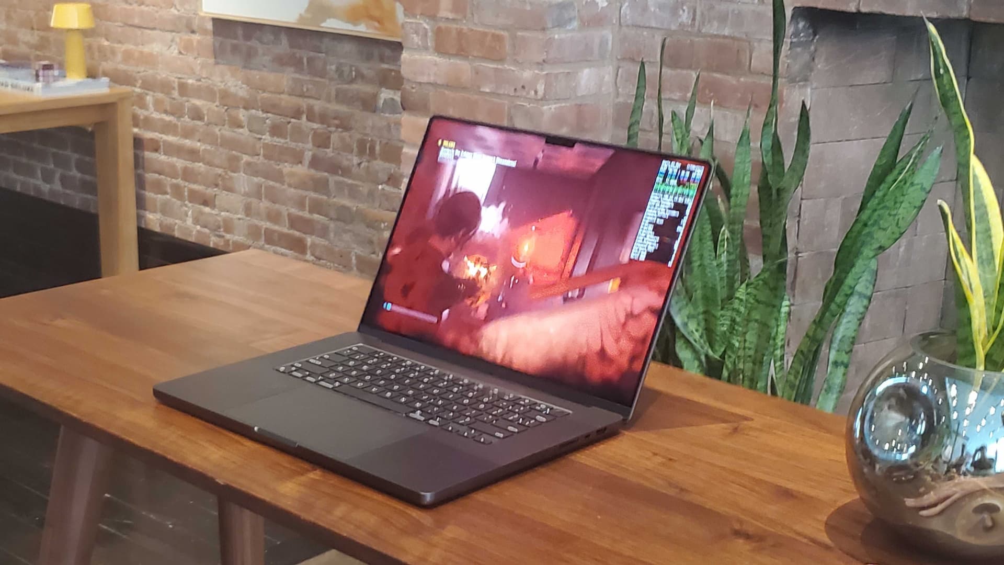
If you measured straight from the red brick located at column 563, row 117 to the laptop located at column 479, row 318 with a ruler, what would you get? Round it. My estimate is 1.3m.
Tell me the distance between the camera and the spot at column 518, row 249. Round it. It's about 1.6m away.
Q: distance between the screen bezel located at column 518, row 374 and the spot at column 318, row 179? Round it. Roughly 2.4m in a straight line.
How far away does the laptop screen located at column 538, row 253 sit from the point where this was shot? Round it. Maybe 1.6m.
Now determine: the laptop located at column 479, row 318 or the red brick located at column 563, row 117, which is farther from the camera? The red brick, I'd say.
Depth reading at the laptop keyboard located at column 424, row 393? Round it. The camera is 1.5m from the laptop keyboard located at column 424, row 393.
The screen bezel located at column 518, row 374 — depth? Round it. The screen bezel located at column 518, row 374 sits about 1.5m away.
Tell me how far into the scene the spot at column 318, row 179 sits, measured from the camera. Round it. Looks like 3.9m.
